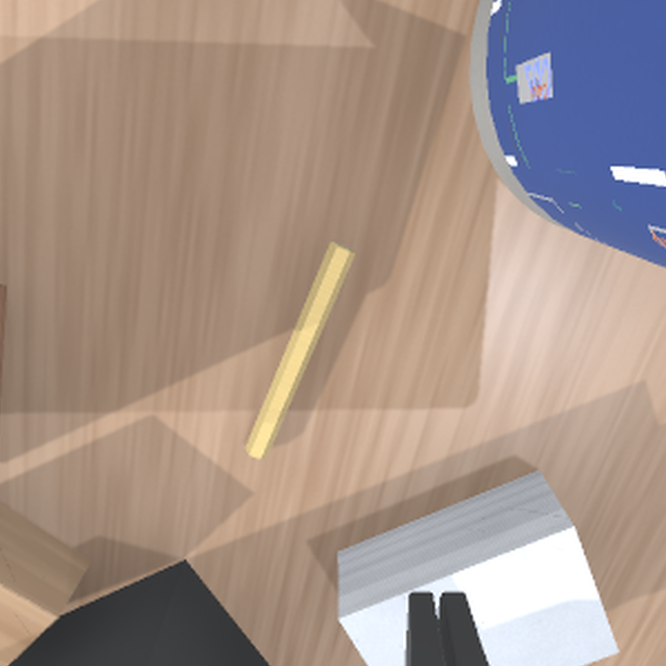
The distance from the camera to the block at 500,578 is 130 mm.
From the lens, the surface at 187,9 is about 125 mm away.
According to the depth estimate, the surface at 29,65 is 128 mm from the camera.
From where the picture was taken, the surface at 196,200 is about 134 mm away.
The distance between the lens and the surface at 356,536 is 157 mm.
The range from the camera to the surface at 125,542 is 158 mm.
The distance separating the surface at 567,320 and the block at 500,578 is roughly 62 mm.
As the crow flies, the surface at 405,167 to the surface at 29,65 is 73 mm.
